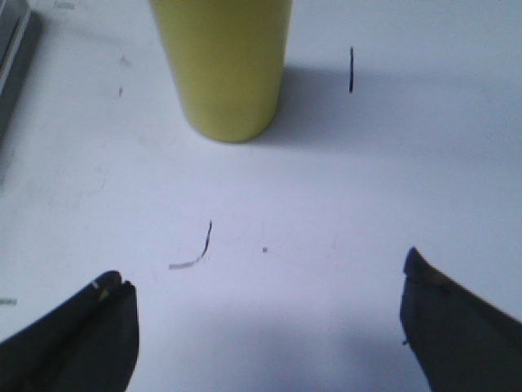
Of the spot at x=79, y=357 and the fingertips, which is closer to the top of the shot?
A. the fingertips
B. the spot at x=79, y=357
A
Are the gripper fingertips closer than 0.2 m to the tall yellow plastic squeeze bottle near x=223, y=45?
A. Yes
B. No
A
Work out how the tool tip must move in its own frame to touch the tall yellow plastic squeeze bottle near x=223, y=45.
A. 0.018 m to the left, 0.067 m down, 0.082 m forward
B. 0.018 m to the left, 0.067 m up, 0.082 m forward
B
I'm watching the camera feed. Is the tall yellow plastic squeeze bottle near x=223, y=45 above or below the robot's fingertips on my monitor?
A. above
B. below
A
